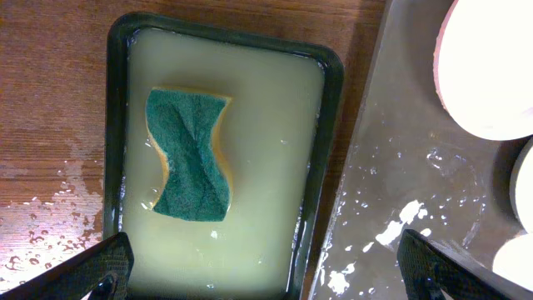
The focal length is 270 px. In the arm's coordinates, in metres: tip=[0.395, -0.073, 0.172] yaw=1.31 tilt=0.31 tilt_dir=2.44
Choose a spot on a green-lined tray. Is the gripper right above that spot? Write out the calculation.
Green-lined tray: pixel (328, 125)
Where the gripper would land: (242, 154)
Gap right in the image ≈ 0.079 m
Gap up in the image ≈ 0.029 m
Image right, in the arm's axes = (cos(yaw), sin(yaw)) = (cos(1.31), sin(1.31)) = (0.258, 0.966)
Image up, in the arm's axes = (-sin(yaw), cos(yaw)) = (-0.966, 0.258)
Move = gap right · image right + gap up · image up = 0.079 · (0.258, 0.966) + 0.029 · (-0.966, 0.258) = (-0.008, 0.084) m
Goal = tip + move = (0.395, -0.073) + (-0.008, 0.084) = (0.387, 0.011) m
Distance to move = √((-0.008)² + 0.084²) = 0.084 m
Lined up (within 0.02 m)? 0.084 ≥ 0.02, so no
